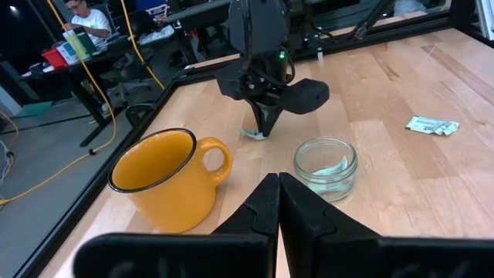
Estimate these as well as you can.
Input: Verify: width of the yellow mug > 20 centimetres? (Y/N)
Output: N
Input: What depth does the camera see the yellow mug at in cm? Roughly is fine.
Output: It's 35 centimetres away.
